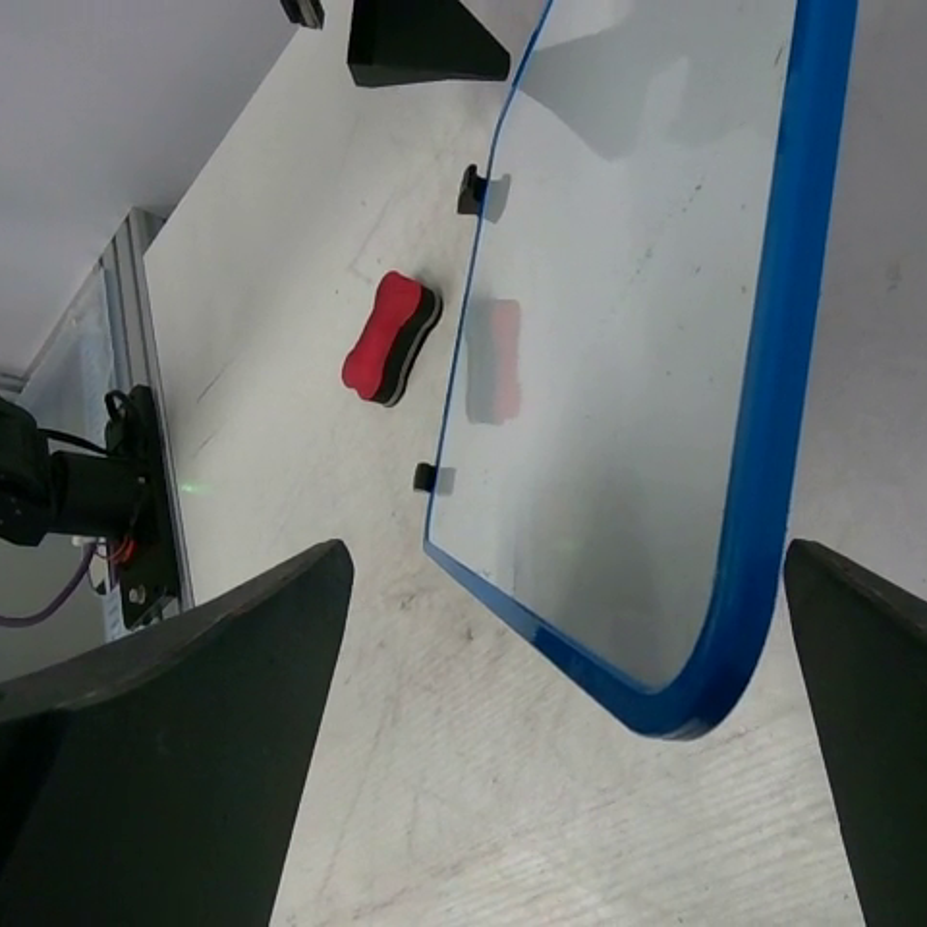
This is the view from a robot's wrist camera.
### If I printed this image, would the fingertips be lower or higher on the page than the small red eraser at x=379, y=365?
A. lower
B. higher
A. lower

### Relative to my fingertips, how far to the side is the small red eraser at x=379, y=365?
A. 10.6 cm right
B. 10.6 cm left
B. 10.6 cm left

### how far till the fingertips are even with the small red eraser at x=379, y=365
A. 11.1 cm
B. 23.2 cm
B. 23.2 cm

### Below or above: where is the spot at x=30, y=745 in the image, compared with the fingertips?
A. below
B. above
A. below

